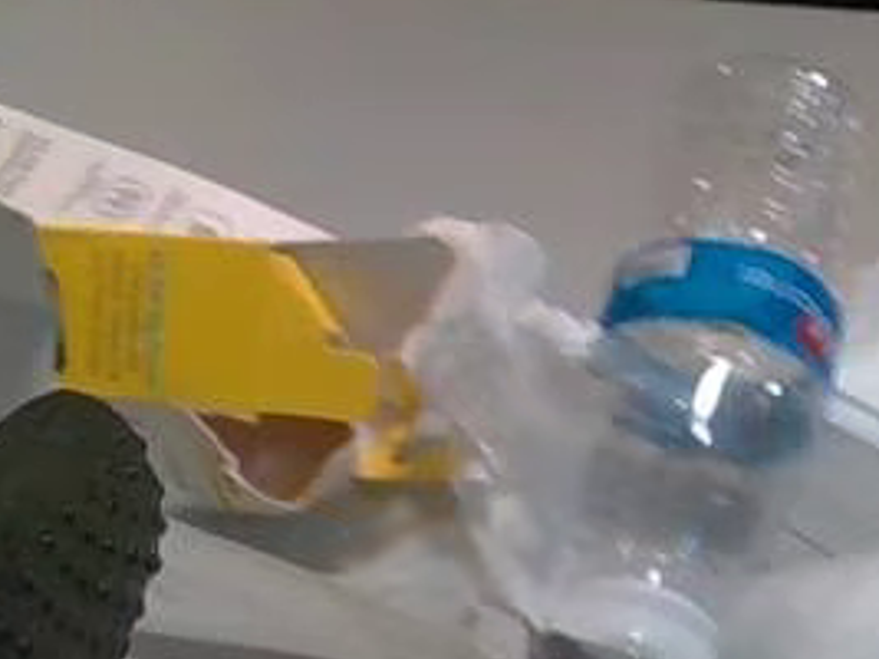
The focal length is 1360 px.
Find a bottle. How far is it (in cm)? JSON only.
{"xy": [722, 324], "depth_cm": 28.0}
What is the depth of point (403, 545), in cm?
26.6
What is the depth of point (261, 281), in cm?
27.1
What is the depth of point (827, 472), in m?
0.312
